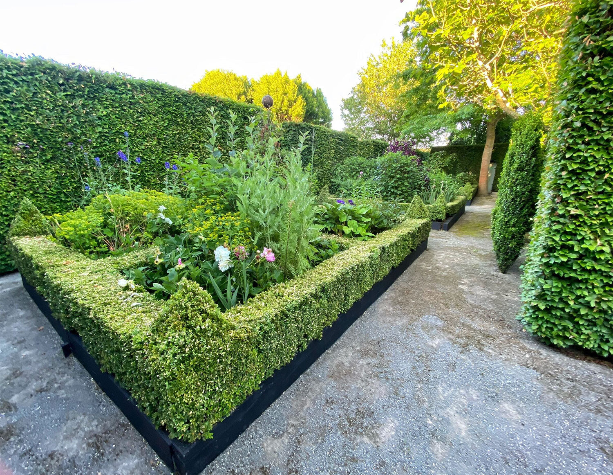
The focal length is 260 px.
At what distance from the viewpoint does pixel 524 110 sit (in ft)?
19.6

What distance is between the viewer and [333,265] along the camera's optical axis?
2.35 m

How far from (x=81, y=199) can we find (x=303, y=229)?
3.97m

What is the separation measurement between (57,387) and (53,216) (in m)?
2.52

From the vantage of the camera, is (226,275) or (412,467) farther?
(226,275)

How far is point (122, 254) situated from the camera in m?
2.64

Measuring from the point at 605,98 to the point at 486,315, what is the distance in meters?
2.02

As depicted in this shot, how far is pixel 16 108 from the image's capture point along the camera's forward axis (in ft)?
10.9

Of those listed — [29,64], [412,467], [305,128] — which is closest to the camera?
[412,467]

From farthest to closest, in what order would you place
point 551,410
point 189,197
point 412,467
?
point 189,197 → point 551,410 → point 412,467

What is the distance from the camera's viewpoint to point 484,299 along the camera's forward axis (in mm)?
3035

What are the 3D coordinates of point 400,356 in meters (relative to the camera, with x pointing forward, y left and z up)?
(2.09, -0.77, -0.98)

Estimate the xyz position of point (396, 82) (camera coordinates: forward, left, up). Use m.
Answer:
(12.09, -4.24, 7.31)

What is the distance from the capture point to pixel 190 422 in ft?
3.76

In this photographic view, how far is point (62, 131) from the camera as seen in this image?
3.65m

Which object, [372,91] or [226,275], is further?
[372,91]

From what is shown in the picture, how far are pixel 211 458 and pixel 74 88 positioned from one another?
4.98m

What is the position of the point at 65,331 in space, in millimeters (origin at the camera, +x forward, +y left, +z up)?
(2035, 1915, -748)

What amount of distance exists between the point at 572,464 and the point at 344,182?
24.2ft

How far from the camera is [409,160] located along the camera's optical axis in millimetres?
6918

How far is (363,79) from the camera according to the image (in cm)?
1866

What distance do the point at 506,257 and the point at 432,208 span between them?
2876 mm
